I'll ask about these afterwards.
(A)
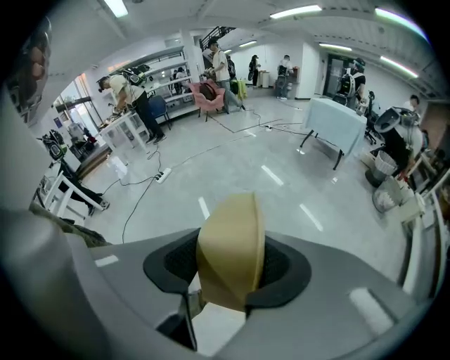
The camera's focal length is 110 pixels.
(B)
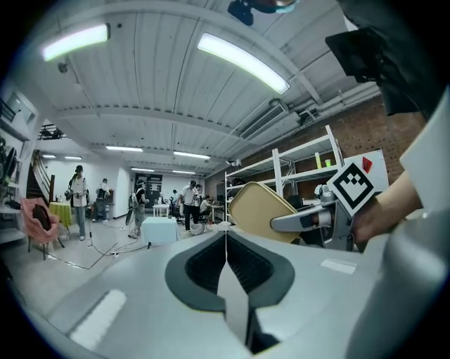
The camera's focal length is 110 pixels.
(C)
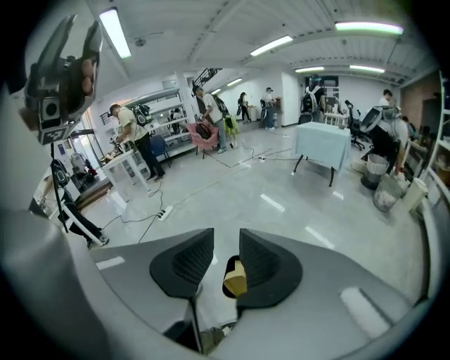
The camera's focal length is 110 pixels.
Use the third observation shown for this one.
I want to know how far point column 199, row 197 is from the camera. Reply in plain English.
Looks like 1.37 meters.
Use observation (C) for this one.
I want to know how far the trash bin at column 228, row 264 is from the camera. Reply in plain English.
Maybe 0.50 meters.
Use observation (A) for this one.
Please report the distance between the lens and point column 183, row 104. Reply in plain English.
3.05 meters, roughly.
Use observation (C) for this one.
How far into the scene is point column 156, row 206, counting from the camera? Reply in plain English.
Looks like 1.34 meters.
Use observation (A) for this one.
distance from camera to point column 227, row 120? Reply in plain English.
Looks like 2.09 meters.
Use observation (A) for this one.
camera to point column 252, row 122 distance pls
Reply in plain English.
I'd say 1.93 meters.
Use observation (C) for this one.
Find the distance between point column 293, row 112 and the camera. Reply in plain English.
4.14 meters.
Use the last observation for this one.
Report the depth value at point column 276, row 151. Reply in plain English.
The camera is 2.13 meters from point column 276, row 151.
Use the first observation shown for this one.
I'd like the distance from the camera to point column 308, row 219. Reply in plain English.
It's roughly 0.71 meters from the lens.
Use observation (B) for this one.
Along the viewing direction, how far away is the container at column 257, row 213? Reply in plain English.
Roughly 0.23 meters.
